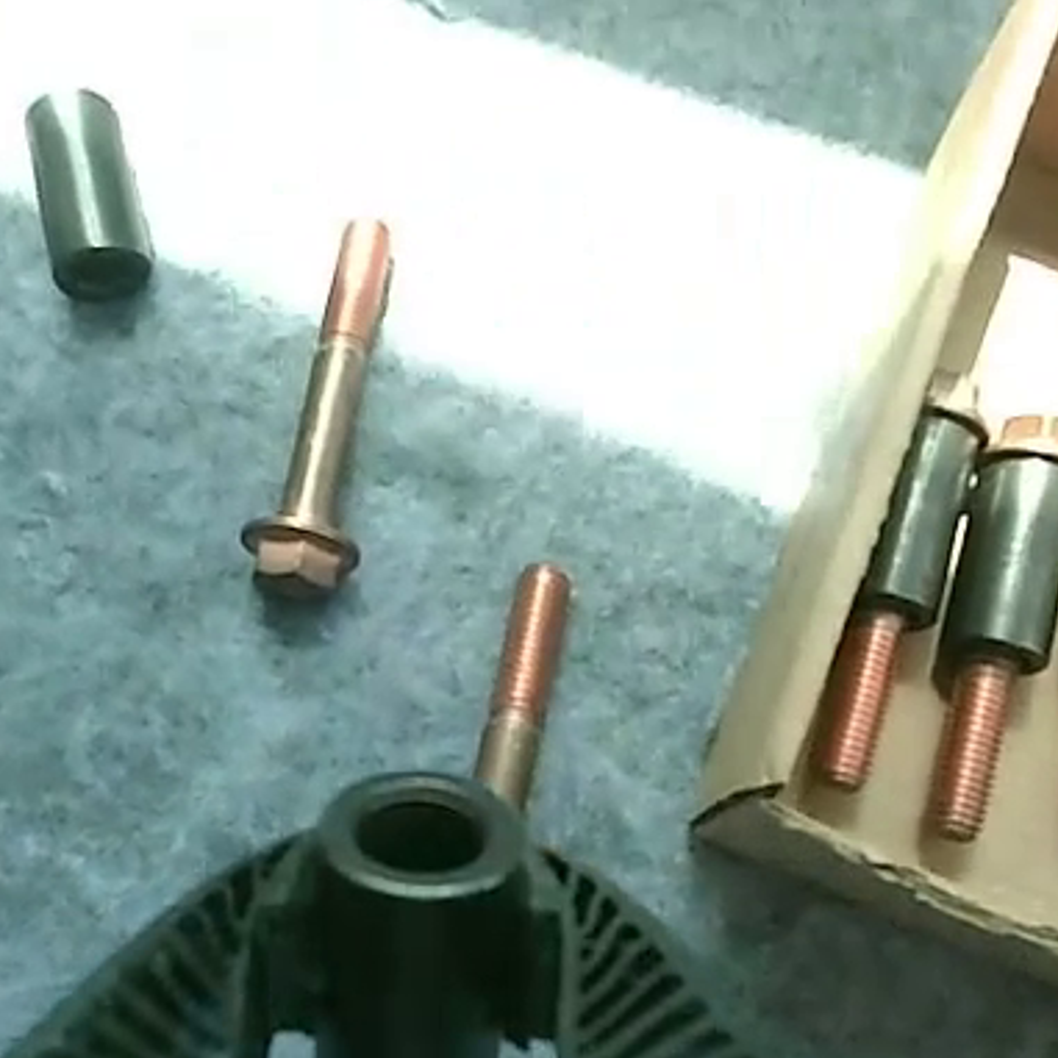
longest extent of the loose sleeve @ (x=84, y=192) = 38 mm.
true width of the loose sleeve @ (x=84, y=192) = 17 mm.
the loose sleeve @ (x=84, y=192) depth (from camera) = 224 mm.
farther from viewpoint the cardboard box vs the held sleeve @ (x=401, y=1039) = The cardboard box.
